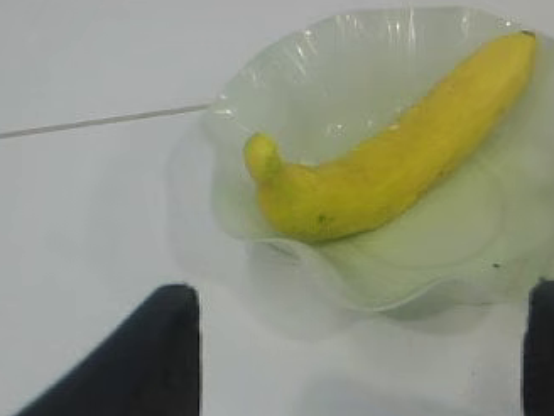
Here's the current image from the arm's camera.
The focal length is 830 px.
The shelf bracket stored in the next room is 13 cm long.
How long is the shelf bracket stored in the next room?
13 cm

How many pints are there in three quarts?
There are six pints in three quarts.

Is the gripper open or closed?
The gripper is open.

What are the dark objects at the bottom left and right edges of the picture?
The gripper's fingers

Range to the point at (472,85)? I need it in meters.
About 0.427 meters.

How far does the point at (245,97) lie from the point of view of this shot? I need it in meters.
About 0.439 meters.

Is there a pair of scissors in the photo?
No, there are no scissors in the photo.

